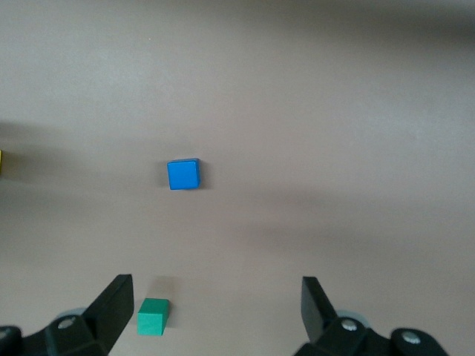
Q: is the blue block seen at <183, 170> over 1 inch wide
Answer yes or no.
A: yes
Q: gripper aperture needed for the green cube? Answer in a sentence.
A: It's about 2.2 inches across.
